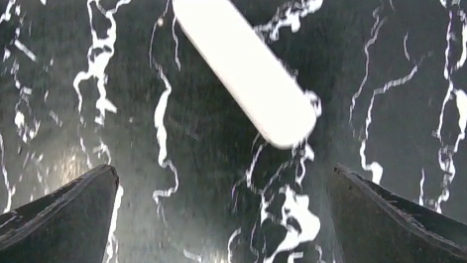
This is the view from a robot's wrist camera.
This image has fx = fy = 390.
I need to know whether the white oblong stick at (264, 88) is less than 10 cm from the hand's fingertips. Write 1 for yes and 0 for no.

1

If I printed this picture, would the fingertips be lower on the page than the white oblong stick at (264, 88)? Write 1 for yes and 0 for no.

1

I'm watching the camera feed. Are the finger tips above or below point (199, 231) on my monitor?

above

